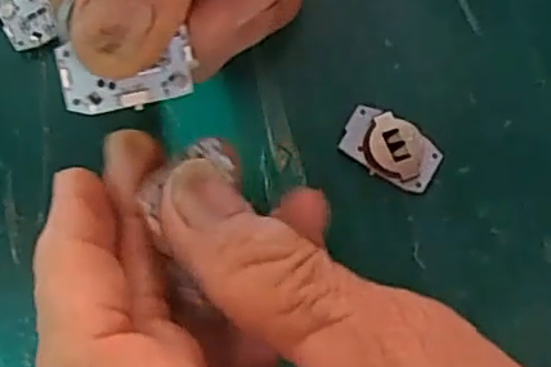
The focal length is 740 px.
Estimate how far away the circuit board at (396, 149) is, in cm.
22.7
